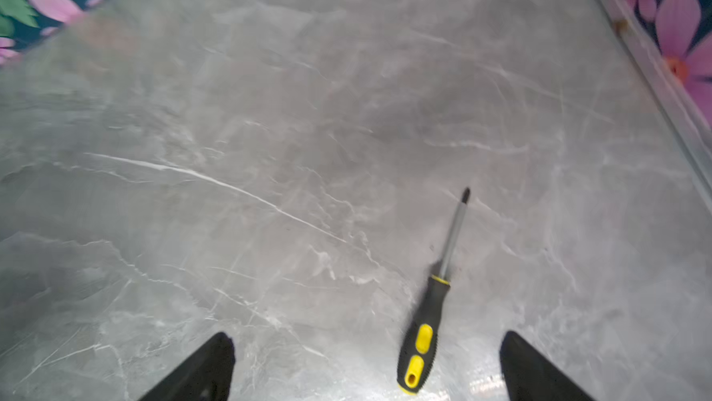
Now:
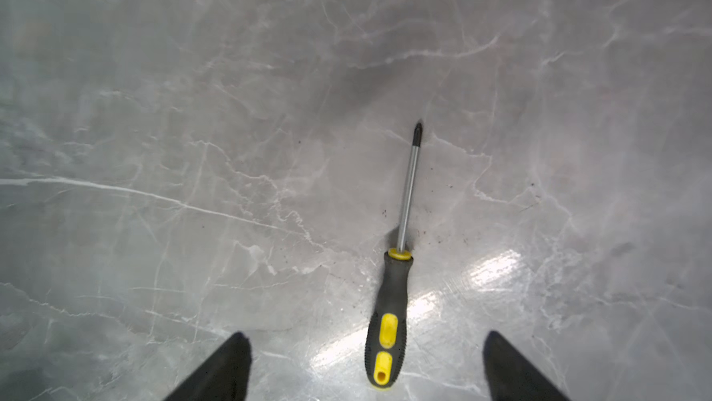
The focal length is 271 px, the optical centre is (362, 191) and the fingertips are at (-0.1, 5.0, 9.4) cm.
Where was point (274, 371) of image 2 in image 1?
[309, 368]
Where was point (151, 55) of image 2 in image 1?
[290, 106]
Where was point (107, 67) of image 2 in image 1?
[258, 107]
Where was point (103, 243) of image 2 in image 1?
[203, 225]
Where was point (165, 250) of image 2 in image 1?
[250, 241]
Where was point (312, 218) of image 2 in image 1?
[375, 240]
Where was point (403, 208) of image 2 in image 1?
[447, 247]
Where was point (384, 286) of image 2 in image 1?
[424, 303]
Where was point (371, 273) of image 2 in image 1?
[413, 294]
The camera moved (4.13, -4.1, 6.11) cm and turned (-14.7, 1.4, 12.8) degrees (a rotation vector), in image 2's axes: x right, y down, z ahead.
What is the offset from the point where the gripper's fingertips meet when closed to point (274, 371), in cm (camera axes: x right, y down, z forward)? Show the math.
Match in image 1: (309, 368)
Lens distortion: small
Without the rotation = (309, 368) rotated by (14.7, -1.4, -12.8) degrees = (338, 289)
Shift in y = 289 − 371 = -82 px
Pixels from centre = 289 − 191 = 98 px
Depth = (focal length × move down − pixels from centre × move ahead) / shift = (271 × (-4.1) − 98 × 6.11) / (-82) = (-1111.1 − 598.78) / (-82) = -1709.88 / (-82) = 20.9 cm
Right of the camera ≈ -6.9 cm
Down from the camera ≈ 13.1 cm
From the fingertips = (right, down, depth) − fingertips = (-6.9, 13.1, 20.9) − (-0.1, 5.0, 9.4) = (-6.8, 8.1, 11.5) cm
Between the fingers? no
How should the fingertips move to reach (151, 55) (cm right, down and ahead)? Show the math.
Match in image 1: (290, 106)
Lens distortion: small
Without the rotation = (290, 106) rotated by (14.7, -1.4, -12.8) degrees = (246, 43)
Shift in x = 246 − 151 = 95 px
Pixels from centre = 246 − 362 = -116 px
Depth = (focal length × move right − pixels from centre × move ahead) / shift = (271 × 4.13 − (-116) × 6.11) / 95 = (1119.23 − (-708.76)) / 95 = 1827.99 / 95 = 19.2 cm
Right of the camera ≈ -15.1 cm
Down from the camera ≈ -9.1 cm
From the fingertips = (right, down, depth) − fingertips = (-15.1, -9.1, 19.2) − (-0.1, 5.0, 9.4) = (-15.0, -14.1, 9.8) cm
Between the fingers? no
